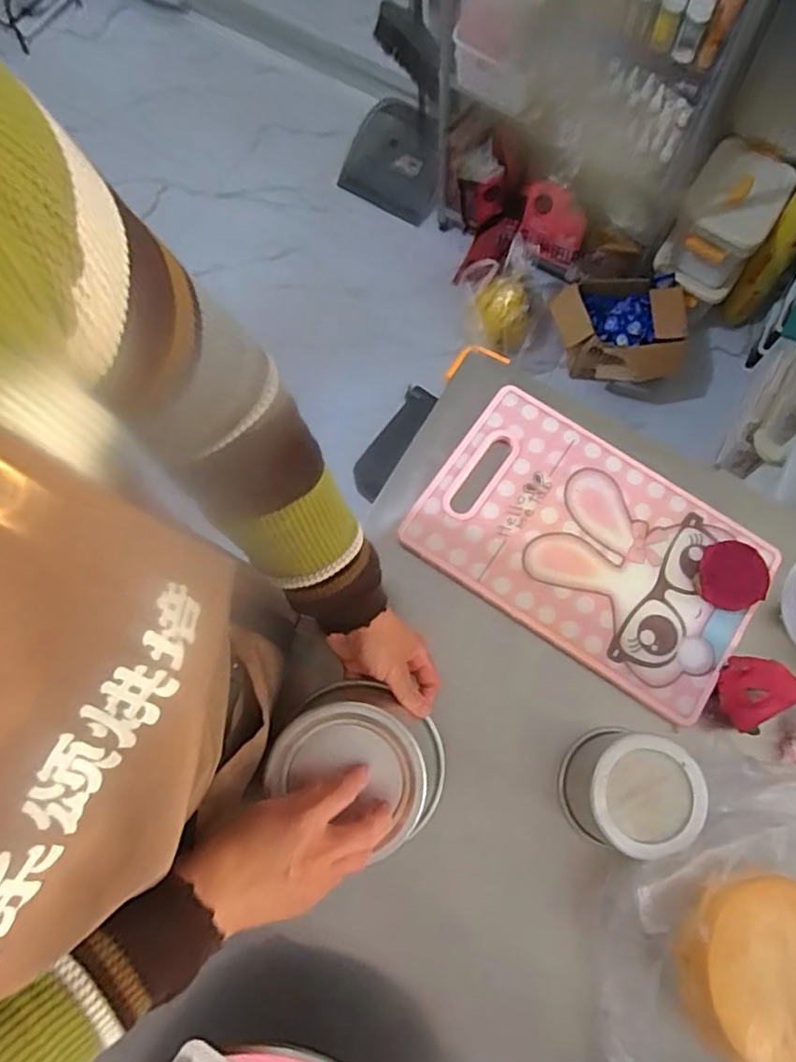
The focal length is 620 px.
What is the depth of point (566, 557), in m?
0.653
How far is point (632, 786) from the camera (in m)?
0.519
